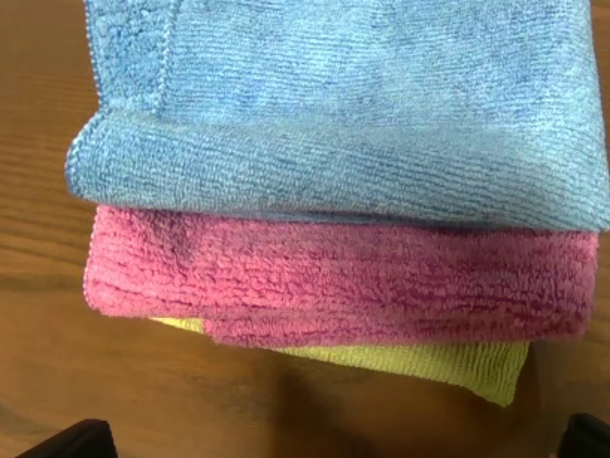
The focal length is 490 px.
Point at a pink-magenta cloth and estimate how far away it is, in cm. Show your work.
Position in the image: (288, 284)
Opposite edges: (86, 270), (592, 299)
Apparent span = √((592 - 86)² + (299 - 270)²) = 507 px
Physical span ≈ 15.2 cm
Distance from the camera = focal length · physical span / apparent span = 490 · 15.2 / 507 = 14.7 cm
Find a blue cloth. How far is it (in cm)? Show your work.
Position in the image: (355, 111)
Opposite edges: (96, 115), (601, 115)
Apparent span = 601 - 96 = 505 px
Physical span ≈ 14.0 cm
Distance from the camera = focal length · physical span / apparent span = 490 · 14.0 / 505 = 13.6 cm
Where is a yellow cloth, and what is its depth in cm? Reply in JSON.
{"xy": [478, 366], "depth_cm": 16.2}
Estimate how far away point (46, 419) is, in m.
0.184
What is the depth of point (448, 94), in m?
0.140
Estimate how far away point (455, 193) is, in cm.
12.7
